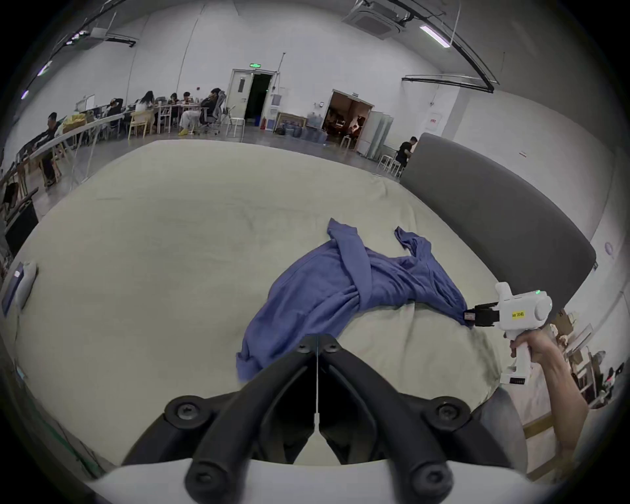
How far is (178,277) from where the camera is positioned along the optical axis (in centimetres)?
25.7

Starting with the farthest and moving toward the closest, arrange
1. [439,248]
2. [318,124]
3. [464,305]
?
1. [318,124]
2. [439,248]
3. [464,305]

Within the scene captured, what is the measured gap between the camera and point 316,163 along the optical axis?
3.425ft

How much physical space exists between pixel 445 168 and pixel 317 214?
1051 mm

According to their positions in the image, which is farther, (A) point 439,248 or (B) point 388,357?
(A) point 439,248

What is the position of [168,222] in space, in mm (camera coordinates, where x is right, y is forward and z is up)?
(-338, 340, 68)

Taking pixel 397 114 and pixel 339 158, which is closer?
pixel 339 158

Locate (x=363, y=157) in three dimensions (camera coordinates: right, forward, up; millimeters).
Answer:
(1772, 6137, 3503)

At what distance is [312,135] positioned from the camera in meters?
5.33

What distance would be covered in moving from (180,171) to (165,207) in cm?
28.7

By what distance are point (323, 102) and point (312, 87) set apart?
68.3 centimetres

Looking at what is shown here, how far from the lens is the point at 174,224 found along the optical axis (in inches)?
13.44

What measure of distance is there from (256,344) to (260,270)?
143 millimetres

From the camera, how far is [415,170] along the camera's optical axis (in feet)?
4.07

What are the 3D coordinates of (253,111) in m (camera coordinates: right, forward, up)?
(-2.241, 5.282, 5.122)

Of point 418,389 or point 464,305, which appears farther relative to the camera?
point 464,305

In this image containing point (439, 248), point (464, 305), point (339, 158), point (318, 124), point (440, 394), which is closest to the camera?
point (440, 394)

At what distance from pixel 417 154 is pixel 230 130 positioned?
4.98 meters

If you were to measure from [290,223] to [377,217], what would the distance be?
1.176ft

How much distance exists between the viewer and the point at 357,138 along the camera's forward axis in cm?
644.9

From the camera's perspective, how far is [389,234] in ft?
1.92

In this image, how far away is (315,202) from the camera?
0.60m

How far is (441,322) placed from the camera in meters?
0.35
